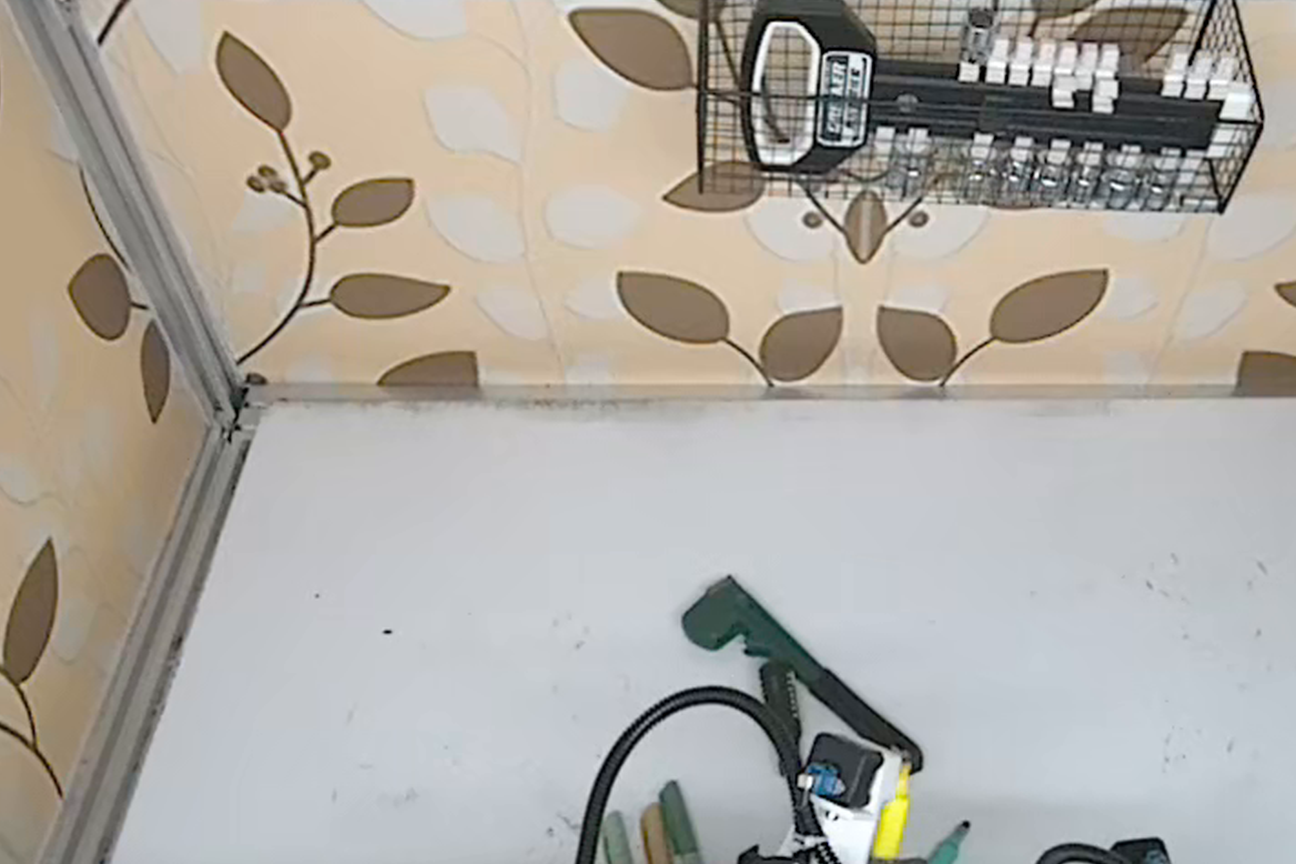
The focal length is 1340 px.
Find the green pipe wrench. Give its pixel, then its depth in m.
(727, 615), 1.055 m
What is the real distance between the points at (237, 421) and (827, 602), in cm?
59.1
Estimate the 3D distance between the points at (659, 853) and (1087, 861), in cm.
34.9
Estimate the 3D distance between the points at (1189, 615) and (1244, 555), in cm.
7.8
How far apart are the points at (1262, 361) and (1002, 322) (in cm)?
25.1
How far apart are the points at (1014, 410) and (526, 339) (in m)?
0.45
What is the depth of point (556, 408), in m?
1.22
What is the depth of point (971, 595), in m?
1.08
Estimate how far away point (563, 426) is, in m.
1.22
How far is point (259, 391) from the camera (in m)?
1.27
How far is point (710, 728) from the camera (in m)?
0.72
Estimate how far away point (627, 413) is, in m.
1.22
